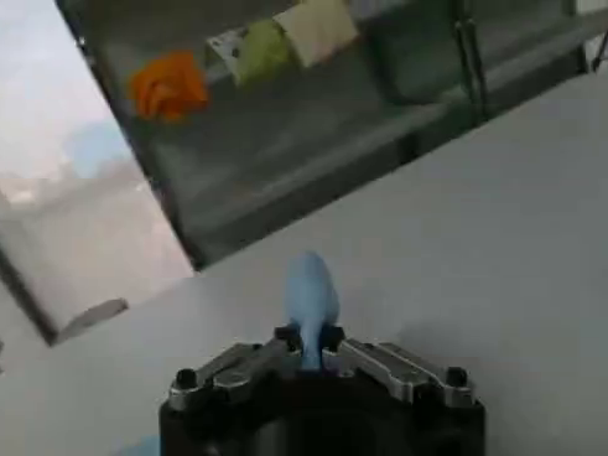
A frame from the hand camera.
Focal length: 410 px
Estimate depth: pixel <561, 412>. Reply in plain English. The camera is separated from pixel <561, 412> by 23.2 cm.
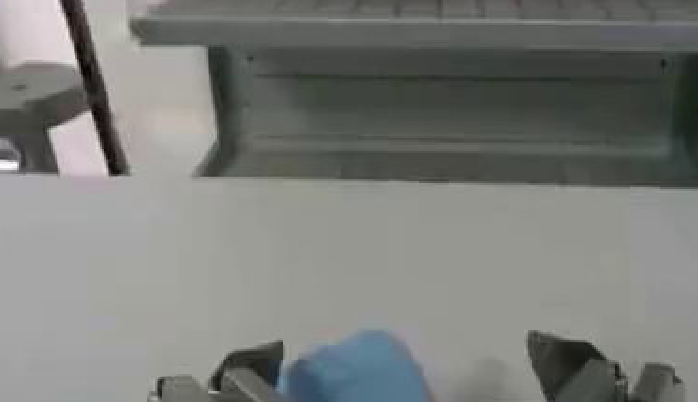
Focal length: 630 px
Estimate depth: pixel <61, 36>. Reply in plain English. The camera is separated from pixel <61, 36> by 157.2 cm.
